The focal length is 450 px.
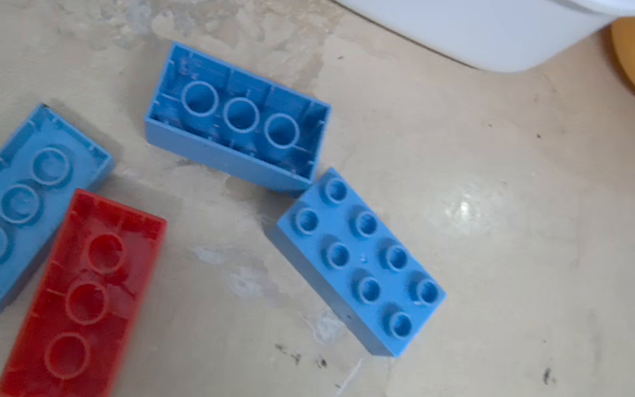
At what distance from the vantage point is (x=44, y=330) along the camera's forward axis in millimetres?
129

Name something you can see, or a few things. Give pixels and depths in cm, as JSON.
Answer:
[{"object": "red lego", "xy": [82, 307], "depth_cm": 13.5}]

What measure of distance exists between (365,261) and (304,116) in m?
0.058

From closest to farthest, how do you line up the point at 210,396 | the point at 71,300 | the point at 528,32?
the point at 71,300
the point at 210,396
the point at 528,32

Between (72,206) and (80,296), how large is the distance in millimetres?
28

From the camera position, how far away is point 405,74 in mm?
222

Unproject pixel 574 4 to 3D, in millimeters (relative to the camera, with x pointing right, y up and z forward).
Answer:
(85, 61, 172)

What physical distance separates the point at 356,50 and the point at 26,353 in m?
0.177

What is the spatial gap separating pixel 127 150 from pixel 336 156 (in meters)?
0.087

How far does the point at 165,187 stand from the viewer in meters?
0.171

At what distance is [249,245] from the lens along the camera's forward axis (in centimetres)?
17.6

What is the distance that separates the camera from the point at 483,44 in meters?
0.207

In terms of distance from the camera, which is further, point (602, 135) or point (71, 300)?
point (602, 135)

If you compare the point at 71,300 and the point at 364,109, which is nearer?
the point at 71,300

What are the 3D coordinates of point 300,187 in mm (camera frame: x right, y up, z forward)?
(-8, 4, 169)

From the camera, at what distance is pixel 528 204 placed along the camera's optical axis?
0.736ft

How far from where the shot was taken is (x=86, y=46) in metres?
0.175

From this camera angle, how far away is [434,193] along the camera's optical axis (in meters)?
0.209
